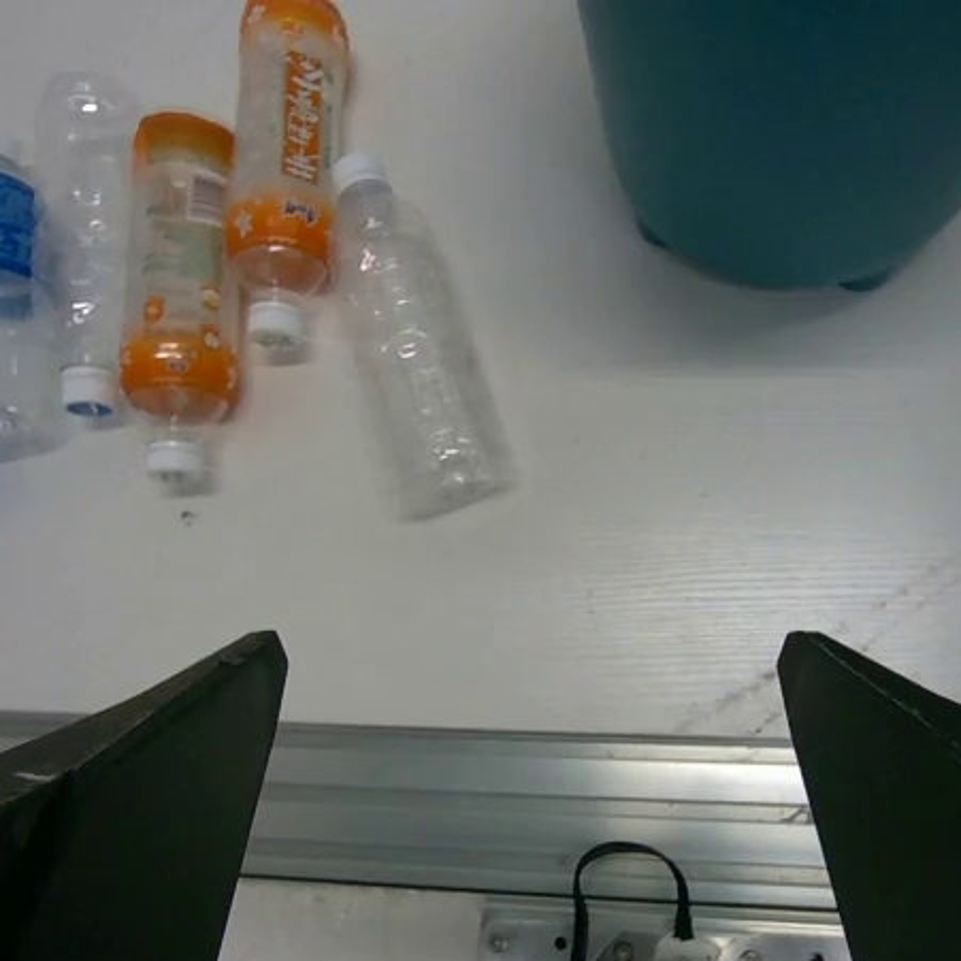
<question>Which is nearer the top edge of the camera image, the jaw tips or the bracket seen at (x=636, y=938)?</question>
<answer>the jaw tips</answer>
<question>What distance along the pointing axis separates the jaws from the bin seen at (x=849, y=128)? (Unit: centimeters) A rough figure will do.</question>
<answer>23 cm</answer>
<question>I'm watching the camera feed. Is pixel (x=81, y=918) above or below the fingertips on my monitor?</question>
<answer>below</answer>
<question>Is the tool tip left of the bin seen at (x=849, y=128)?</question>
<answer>yes</answer>
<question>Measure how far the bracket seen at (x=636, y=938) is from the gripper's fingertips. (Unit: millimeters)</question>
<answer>316 mm</answer>
